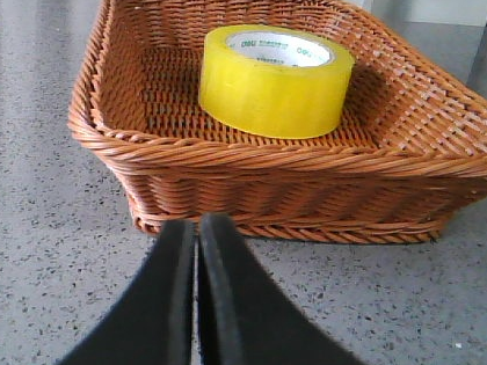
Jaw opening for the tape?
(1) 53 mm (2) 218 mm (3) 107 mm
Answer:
3
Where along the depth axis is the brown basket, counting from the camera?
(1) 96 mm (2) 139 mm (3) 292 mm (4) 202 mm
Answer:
3
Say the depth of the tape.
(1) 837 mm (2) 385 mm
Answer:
2
